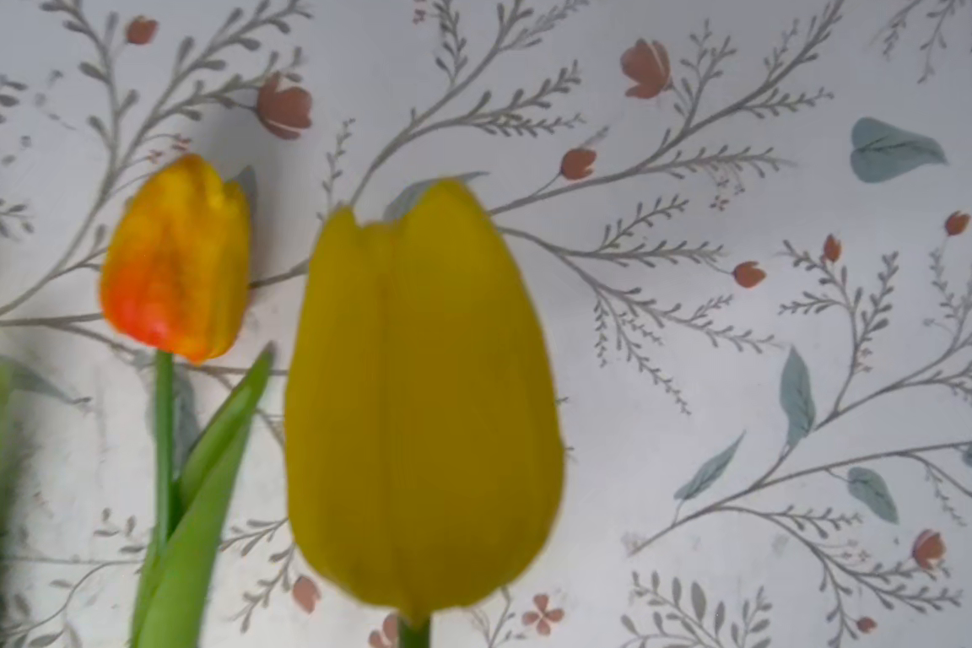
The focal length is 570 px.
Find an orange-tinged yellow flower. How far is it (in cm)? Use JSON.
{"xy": [176, 255], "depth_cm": 12.9}
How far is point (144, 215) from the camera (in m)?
0.128
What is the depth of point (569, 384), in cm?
16.7
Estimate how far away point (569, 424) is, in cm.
16.8
